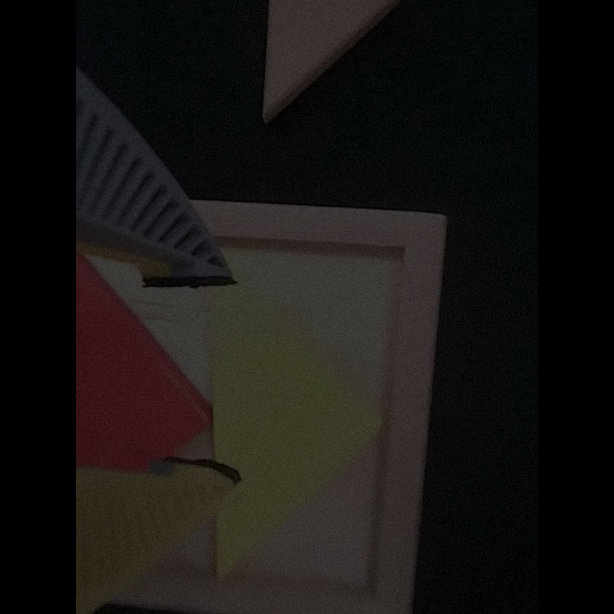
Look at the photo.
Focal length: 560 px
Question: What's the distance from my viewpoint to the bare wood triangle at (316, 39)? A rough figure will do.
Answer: It's about 153 millimeters away.

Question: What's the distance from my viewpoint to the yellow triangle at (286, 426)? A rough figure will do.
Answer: Estimated at 161 millimeters.

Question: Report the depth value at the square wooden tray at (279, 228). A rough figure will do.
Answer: Close to 158 millimeters.

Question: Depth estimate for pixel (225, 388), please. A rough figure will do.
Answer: Estimated at 161 millimeters.

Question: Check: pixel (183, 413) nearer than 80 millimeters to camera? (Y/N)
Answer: N

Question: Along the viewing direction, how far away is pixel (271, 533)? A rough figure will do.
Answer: 165 millimeters or so.

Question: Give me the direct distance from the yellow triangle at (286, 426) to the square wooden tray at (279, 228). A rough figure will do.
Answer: 56 millimeters

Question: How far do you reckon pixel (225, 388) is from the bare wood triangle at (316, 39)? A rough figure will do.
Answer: It comes to 99 millimeters.

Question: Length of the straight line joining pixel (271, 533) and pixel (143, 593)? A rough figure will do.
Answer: It comes to 43 millimeters.

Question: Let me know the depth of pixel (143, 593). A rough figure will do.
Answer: 167 millimeters.

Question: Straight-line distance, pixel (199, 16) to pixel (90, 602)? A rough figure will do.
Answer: Estimated: 144 millimeters.

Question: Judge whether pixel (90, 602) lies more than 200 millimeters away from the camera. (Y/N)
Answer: N

